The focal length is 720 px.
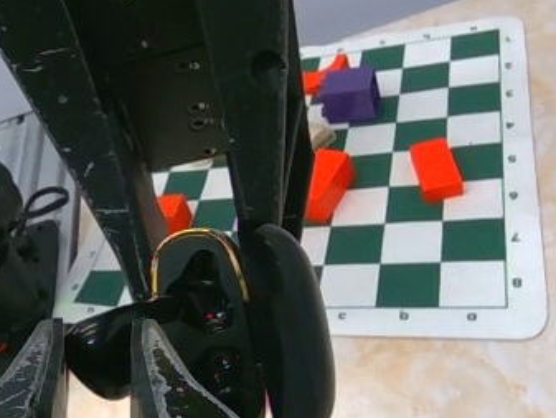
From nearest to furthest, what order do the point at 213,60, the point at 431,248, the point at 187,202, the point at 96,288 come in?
the point at 213,60, the point at 431,248, the point at 96,288, the point at 187,202

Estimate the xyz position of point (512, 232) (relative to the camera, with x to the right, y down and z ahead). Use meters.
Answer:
(0.143, 0.015, 0.490)

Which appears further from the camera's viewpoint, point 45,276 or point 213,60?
point 45,276

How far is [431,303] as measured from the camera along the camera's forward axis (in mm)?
464

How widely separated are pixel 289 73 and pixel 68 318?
390 millimetres

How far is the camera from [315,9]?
0.75 metres

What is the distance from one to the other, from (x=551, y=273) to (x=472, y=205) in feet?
0.24

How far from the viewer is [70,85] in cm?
16.8

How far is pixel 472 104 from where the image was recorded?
59.0 cm

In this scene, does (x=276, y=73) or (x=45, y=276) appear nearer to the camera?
(x=276, y=73)

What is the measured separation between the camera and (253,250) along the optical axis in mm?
170

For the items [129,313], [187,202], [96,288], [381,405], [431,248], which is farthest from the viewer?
[187,202]

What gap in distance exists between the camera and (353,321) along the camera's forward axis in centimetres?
46.6

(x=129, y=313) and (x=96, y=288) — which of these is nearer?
(x=129, y=313)

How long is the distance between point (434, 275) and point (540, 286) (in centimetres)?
5.9

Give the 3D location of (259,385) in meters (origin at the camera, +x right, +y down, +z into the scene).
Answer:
(-0.005, 0.041, 0.168)

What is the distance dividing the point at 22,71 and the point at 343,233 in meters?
0.38

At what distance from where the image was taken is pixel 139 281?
0.18 meters

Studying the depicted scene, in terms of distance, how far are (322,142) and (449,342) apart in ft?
0.70

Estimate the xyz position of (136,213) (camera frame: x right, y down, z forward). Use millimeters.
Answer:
(-37, 1, 181)

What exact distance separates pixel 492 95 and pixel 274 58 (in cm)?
45.5

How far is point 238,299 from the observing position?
6.57 inches

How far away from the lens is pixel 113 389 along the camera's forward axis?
5.57 inches
